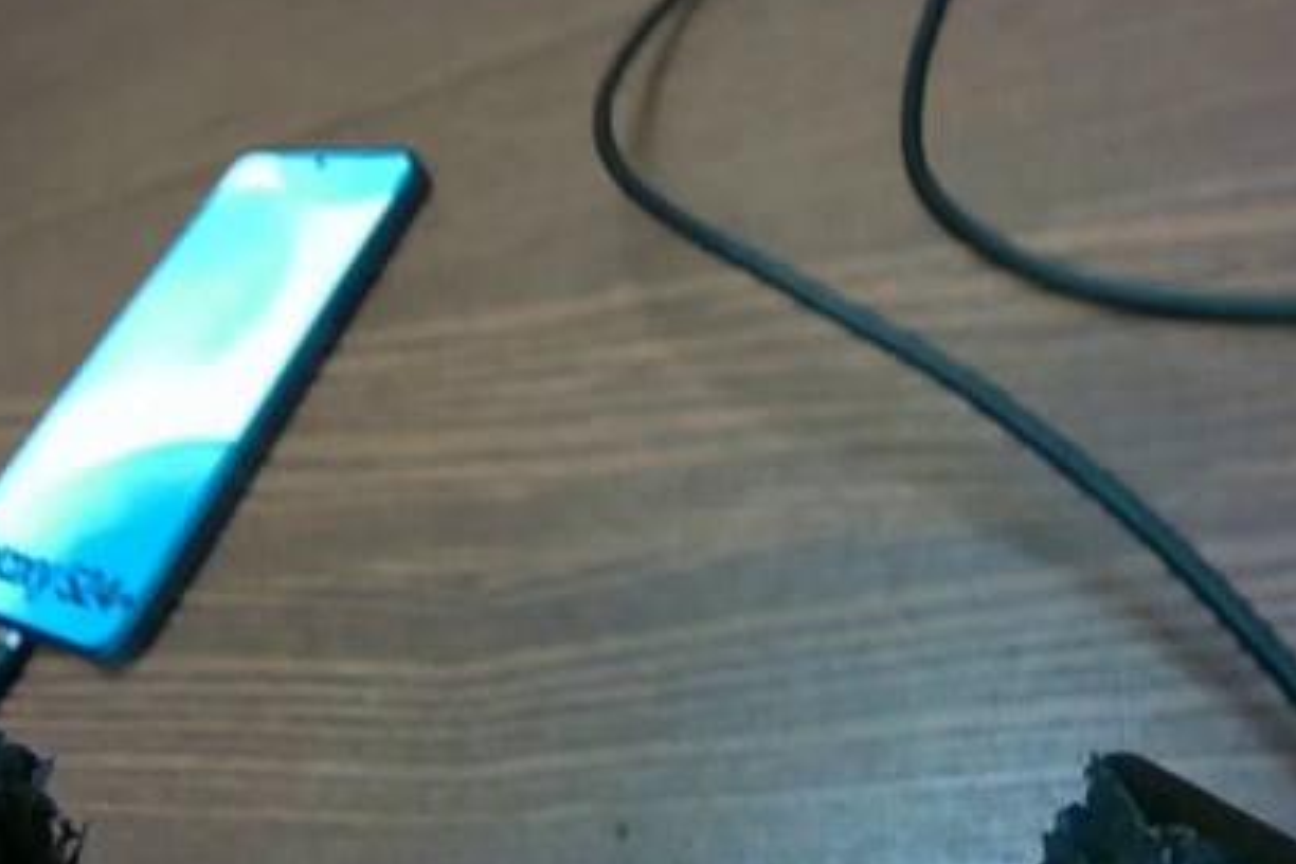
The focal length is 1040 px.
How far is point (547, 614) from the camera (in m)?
0.20
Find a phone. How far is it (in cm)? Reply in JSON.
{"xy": [77, 544], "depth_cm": 24.3}
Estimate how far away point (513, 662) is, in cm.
19.6
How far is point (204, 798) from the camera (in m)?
0.20
